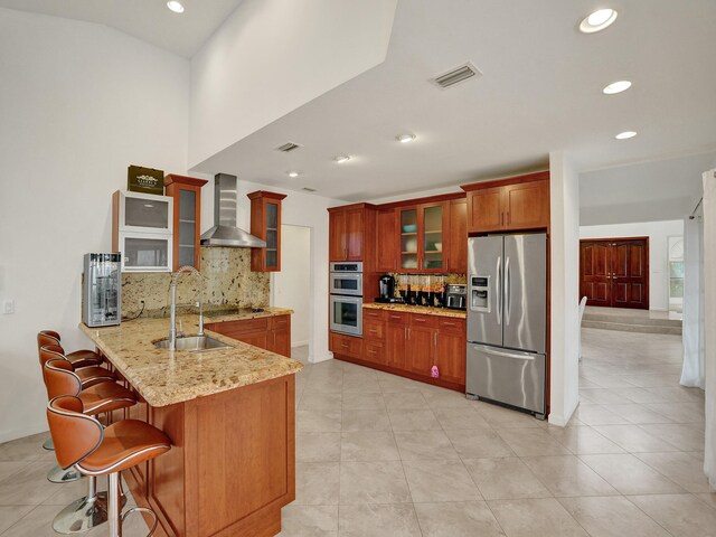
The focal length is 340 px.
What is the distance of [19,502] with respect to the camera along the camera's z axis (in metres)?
2.14

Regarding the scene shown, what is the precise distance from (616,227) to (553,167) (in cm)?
997

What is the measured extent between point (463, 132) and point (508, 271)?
1.56 m

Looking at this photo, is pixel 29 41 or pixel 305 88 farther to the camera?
pixel 29 41

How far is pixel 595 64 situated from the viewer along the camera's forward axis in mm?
1884

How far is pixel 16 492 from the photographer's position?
2.24 meters

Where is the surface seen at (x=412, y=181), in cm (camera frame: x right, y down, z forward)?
(73, -116, 457)

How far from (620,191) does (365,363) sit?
4.58 meters

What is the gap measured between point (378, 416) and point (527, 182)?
286 cm

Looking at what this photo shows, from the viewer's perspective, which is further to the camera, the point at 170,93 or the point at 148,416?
the point at 170,93

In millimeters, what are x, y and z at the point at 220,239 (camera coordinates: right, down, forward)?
(-1553, -323, 3855)

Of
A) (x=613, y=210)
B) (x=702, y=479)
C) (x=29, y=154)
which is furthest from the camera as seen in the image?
(x=613, y=210)

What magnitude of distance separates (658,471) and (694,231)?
152 inches

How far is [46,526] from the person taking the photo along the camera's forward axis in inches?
76.6

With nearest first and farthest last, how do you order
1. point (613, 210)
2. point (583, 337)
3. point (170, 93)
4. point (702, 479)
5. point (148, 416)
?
point (148, 416) < point (702, 479) < point (170, 93) < point (613, 210) < point (583, 337)

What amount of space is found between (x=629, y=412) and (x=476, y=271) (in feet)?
6.99

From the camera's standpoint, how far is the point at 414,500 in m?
2.18

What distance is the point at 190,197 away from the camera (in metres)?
3.88

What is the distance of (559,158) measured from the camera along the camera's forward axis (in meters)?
3.27

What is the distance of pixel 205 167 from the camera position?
13.0 feet

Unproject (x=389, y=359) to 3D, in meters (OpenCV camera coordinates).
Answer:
(0.45, 1.28, 4.78)

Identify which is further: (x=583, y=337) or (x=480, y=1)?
(x=583, y=337)

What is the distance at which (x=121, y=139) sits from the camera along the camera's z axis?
3.61 metres
